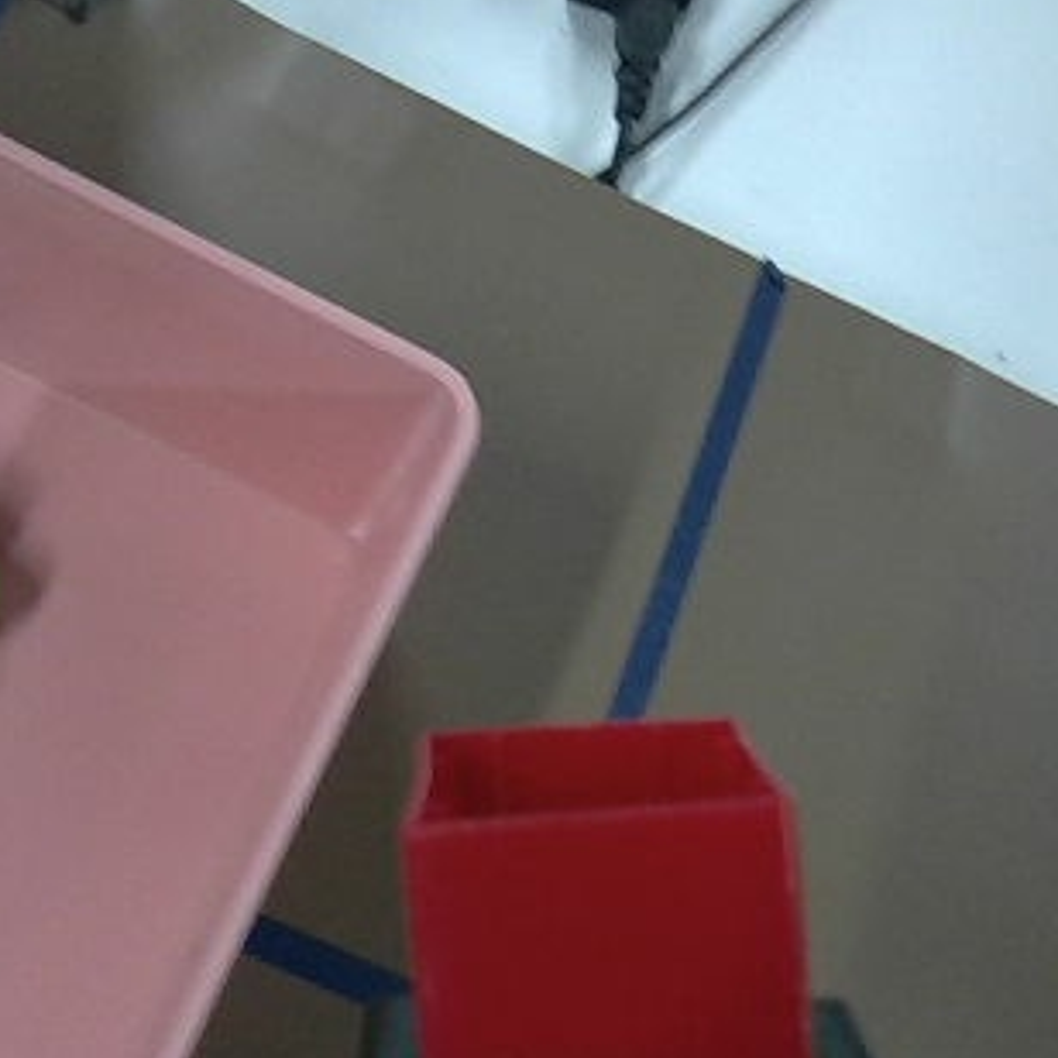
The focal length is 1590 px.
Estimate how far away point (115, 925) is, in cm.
38.1
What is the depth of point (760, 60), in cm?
57.9
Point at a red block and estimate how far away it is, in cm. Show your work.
Location: (599, 874)
Edge pixels: (421, 1010), (804, 977)
Size in pixels = √((804 - 421)² + (1010 - 977)²) = 384 px
Real size ≈ 3.0 cm
Distance from the camera = focal length × real size / size in pixels = 1590 × 3.0 / 384 = 12.4 cm
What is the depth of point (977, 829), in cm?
43.5
